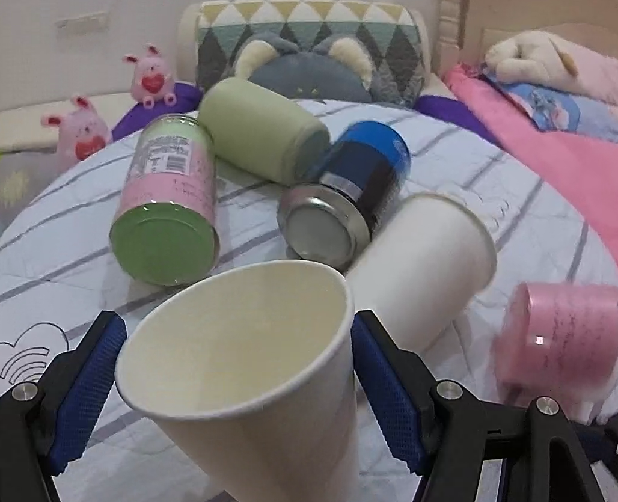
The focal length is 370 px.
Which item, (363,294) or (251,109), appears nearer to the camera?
(363,294)

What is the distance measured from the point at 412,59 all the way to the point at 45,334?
1.070 metres

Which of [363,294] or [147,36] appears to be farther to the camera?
[147,36]

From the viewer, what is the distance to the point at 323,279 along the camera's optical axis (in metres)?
0.114

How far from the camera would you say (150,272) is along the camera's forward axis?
21.0cm

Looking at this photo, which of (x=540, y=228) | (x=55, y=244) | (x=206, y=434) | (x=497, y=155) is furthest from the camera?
(x=497, y=155)

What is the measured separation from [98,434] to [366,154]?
0.231 m

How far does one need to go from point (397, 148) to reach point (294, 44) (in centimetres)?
75.9

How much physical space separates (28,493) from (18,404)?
2.7 cm

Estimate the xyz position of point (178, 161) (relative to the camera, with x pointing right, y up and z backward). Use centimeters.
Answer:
(-8.2, 5.7, -22.1)

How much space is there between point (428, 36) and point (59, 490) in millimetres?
1361

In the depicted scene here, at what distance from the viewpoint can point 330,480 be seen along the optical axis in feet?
0.368

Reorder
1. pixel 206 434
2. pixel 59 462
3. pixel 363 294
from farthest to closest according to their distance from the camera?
1. pixel 363 294
2. pixel 206 434
3. pixel 59 462

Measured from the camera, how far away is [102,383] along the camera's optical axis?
88 millimetres

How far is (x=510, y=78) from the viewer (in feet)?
2.993

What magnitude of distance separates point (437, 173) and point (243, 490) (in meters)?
0.317

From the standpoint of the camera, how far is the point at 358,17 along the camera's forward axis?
0.919m

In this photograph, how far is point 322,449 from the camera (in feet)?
0.323

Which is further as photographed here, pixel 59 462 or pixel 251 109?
pixel 251 109

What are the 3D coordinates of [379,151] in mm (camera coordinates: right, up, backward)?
(51, 68, -251)

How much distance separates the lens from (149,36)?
1035mm

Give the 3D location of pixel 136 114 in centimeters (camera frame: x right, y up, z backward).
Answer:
(-40.4, 32.5, -77.2)

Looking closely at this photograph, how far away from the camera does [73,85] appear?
112.9 centimetres
